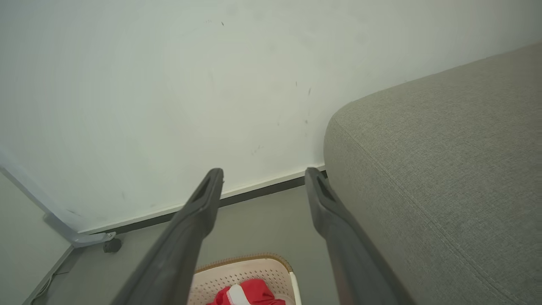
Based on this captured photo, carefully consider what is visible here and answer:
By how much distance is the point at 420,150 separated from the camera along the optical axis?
0.296 metres

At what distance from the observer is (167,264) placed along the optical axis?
6.5cm

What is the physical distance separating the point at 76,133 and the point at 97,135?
0.070m

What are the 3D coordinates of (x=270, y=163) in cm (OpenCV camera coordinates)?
(0.0, -1.9, 77.3)

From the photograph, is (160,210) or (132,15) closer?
(132,15)

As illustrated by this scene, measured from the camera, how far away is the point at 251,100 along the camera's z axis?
0.645 meters

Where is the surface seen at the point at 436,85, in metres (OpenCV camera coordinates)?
(0.328, -0.165, 0.400)

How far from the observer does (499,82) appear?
328 mm

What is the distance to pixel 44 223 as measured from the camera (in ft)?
2.615

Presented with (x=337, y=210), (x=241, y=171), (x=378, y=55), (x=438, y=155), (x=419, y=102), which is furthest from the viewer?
(x=241, y=171)

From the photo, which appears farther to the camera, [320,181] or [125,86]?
[125,86]

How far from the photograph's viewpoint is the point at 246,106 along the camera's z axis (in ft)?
2.143

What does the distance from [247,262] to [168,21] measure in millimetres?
636

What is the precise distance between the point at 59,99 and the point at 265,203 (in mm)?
756

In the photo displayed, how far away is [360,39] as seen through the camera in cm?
56.5

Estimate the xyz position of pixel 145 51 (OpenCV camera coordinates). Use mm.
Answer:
(-344, -321, 559)

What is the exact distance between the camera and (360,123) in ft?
1.375

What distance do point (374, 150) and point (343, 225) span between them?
31.9cm

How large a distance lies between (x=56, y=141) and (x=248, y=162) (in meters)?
0.671

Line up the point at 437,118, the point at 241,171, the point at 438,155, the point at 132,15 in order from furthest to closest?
the point at 241,171
the point at 132,15
the point at 437,118
the point at 438,155

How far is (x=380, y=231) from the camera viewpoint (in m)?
0.316

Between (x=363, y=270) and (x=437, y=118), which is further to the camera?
(x=437, y=118)

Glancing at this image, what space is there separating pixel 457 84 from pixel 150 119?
79.5 centimetres
